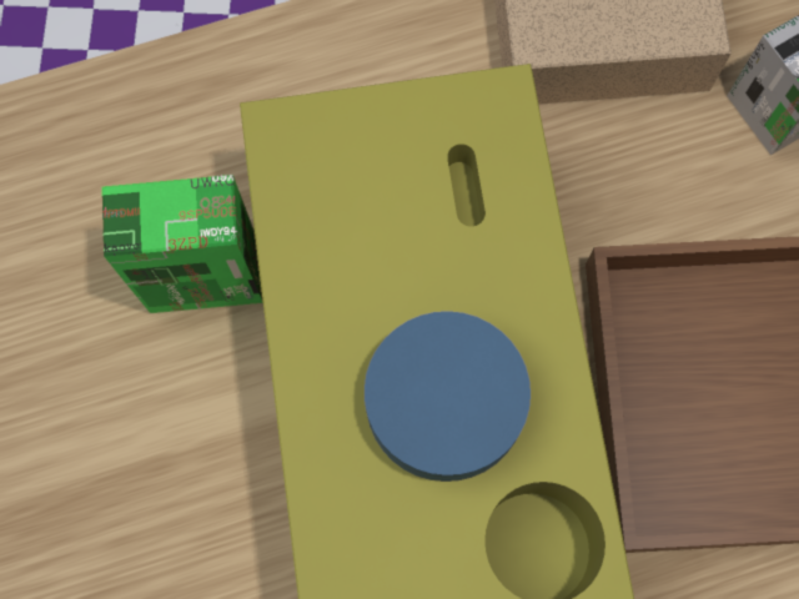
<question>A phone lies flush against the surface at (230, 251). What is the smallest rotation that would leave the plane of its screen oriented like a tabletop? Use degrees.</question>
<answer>90</answer>
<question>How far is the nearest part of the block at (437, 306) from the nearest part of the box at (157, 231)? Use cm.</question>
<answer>0.5</answer>
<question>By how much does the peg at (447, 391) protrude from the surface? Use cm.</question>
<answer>1.7</answer>
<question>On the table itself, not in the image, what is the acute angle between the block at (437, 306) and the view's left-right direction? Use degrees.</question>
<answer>82</answer>
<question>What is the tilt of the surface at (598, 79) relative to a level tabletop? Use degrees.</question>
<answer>90</answer>
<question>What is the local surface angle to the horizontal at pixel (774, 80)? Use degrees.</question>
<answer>90</answer>
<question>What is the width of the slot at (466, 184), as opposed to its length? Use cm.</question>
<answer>0.9</answer>
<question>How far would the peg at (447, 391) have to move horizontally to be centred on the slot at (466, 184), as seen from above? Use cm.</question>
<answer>7.3</answer>
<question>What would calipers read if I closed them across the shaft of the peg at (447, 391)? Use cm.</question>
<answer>5.0</answer>
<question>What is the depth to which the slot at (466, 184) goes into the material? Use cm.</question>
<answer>1.6</answer>
